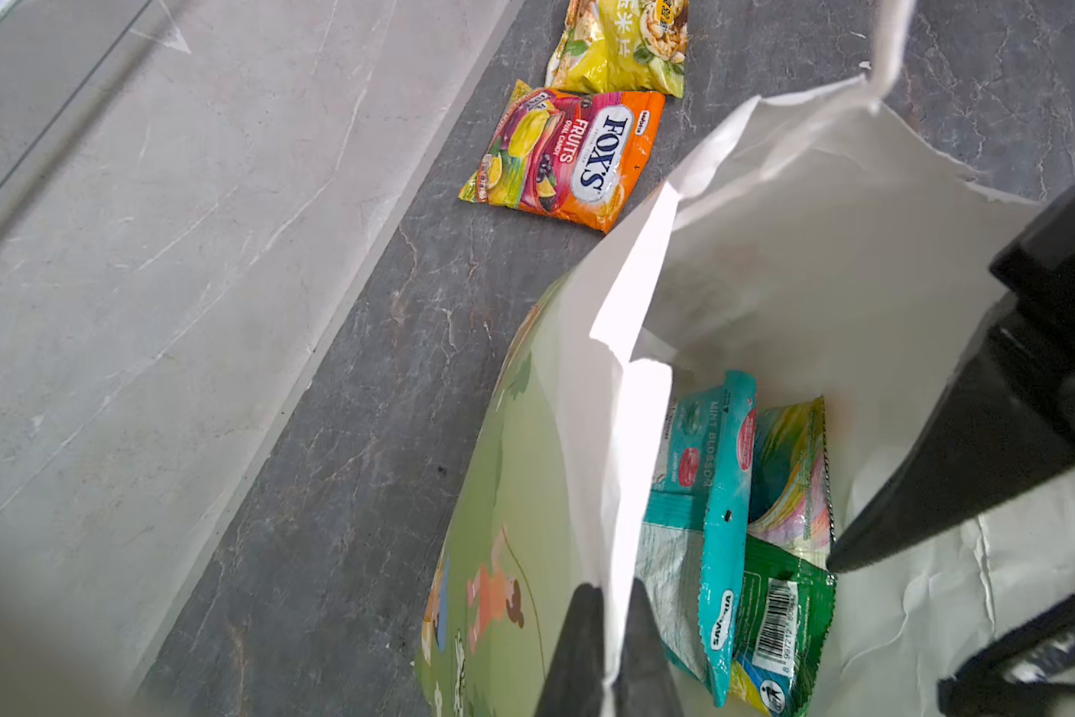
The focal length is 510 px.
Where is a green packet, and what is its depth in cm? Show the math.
Pixel: (787, 607)
Edge pixels: (772, 716), (792, 554)
Size in the image = sqrt((792 - 772)^2 + (716 - 554)^2) = 163 px
Physical size: about 6.8 cm
Distance from the camera = focal length * physical size / size in the image = 510 * 6.8 / 163 = 21.3 cm
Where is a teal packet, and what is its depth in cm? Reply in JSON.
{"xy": [695, 527], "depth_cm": 22.3}
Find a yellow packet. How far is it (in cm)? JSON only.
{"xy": [623, 43], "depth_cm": 46.0}
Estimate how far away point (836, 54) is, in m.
0.441
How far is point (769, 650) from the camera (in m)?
0.221
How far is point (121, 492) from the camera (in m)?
0.393
